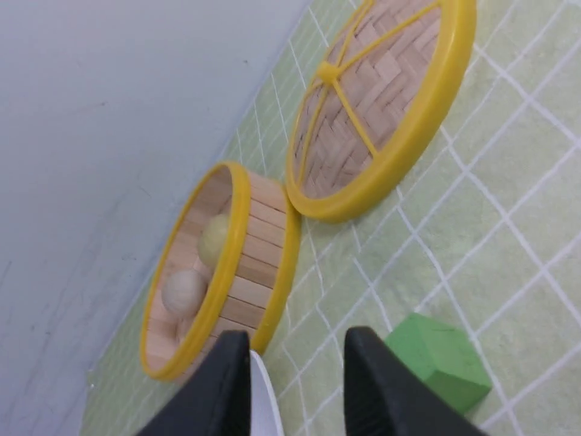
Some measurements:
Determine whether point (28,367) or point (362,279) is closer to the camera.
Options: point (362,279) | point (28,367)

point (362,279)

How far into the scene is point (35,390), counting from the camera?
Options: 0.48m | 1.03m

1.03m

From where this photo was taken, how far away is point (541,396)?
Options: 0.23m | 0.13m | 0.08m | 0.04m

0.23m

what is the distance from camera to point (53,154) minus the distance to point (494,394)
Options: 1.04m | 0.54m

0.54m

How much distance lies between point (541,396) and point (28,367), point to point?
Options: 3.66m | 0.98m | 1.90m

0.98m

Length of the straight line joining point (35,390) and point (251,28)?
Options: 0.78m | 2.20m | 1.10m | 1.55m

0.78m

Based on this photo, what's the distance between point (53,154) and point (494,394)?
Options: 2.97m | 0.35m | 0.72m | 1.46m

0.72m

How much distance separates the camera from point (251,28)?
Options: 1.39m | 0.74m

0.74m

